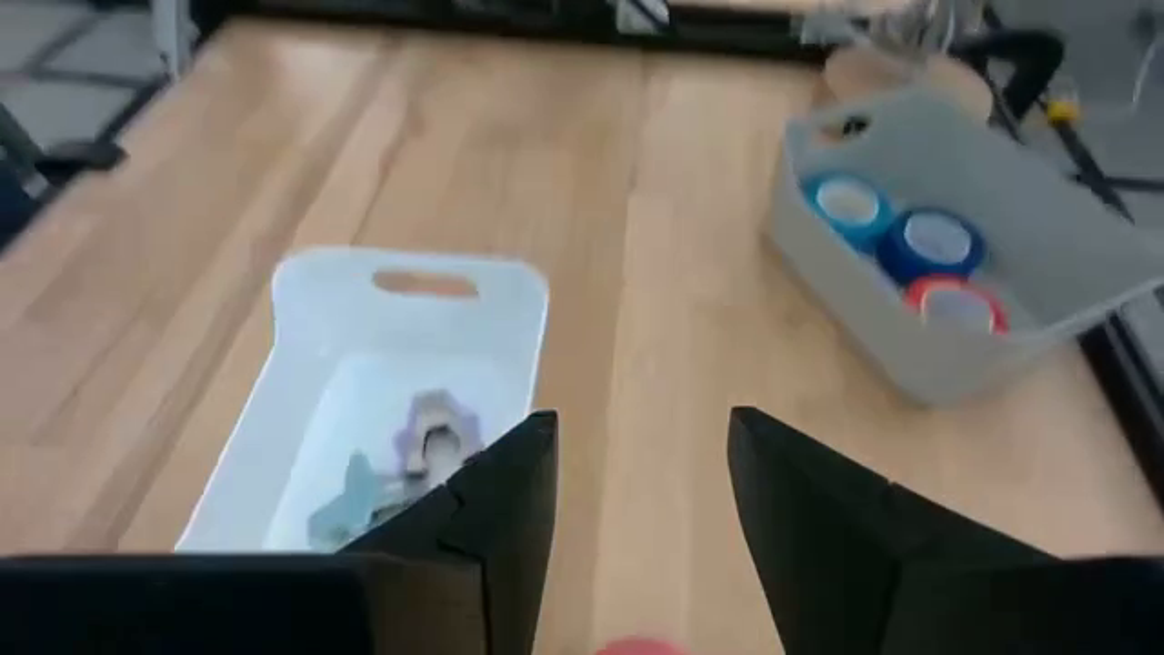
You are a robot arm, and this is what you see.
Give me the width of the blue tape roll at (932, 244), please. Measure in meters. Answer in a sentence.
The breadth of the blue tape roll at (932, 244) is about 0.070m.
